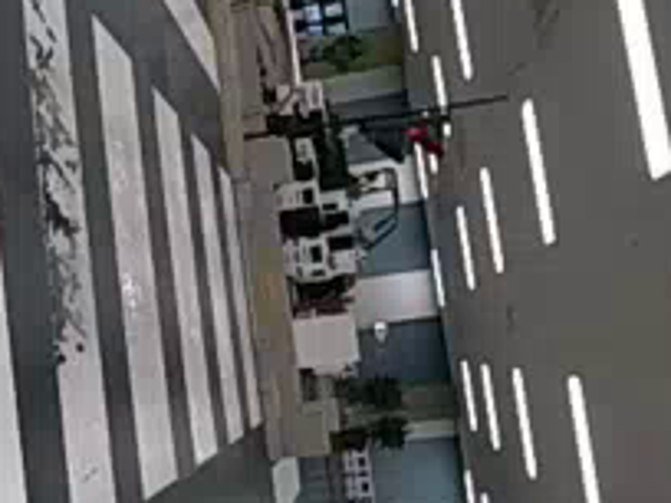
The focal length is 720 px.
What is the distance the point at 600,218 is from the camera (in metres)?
5.212

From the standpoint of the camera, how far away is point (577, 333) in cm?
604.8

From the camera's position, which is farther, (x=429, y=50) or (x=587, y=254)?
(x=429, y=50)

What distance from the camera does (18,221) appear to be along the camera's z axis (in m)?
2.169

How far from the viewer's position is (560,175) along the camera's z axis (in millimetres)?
6012

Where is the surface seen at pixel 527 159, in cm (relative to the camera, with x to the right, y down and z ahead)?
(169.6, -82.3, 691.7)

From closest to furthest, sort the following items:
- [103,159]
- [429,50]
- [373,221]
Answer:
[103,159] → [429,50] → [373,221]

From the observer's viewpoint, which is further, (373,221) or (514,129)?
(373,221)

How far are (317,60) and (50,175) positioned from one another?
40.930 feet

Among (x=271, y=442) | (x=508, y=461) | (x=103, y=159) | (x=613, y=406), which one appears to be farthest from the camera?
(x=508, y=461)

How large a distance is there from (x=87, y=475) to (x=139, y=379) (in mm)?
768

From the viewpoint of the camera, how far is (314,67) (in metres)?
14.470

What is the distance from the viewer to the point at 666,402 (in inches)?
176.35

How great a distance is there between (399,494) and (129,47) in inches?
472.49

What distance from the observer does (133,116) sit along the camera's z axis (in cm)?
364.7

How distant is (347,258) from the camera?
10045 mm

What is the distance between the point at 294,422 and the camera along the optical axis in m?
6.696

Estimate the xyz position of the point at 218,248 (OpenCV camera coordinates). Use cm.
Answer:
(-91.1, -2.5, 546.4)

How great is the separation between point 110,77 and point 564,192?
152.94 inches

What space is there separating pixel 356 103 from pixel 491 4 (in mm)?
7032

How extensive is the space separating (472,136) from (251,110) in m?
3.297

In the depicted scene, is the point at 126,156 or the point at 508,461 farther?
the point at 508,461

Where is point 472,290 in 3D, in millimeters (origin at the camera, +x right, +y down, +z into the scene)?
(1912, 589, 10799)
